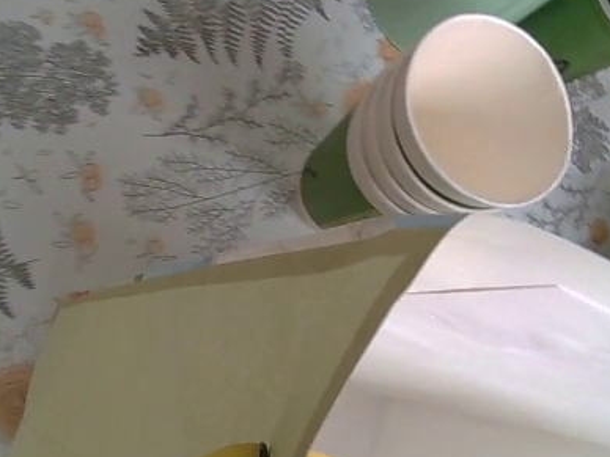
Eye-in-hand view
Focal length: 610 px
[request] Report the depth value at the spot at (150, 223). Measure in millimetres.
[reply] 363 mm
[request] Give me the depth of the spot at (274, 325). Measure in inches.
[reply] 4.1 in
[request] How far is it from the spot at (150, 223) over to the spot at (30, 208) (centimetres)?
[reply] 6.8 cm
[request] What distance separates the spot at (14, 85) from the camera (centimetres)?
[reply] 34.7 cm
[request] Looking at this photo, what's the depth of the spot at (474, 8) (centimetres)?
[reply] 40.5 cm
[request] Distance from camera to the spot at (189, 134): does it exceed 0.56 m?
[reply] nope
